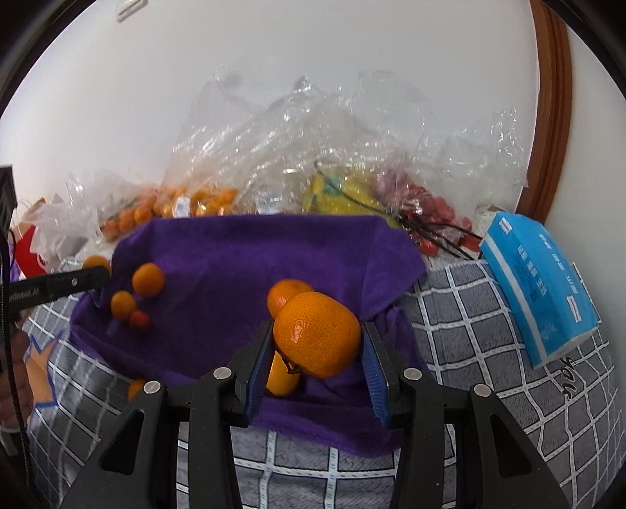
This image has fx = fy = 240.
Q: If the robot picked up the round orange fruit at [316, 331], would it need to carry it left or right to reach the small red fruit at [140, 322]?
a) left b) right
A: a
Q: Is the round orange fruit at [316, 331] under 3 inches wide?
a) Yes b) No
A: a
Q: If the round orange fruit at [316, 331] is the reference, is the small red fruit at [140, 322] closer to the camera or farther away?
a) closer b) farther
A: b
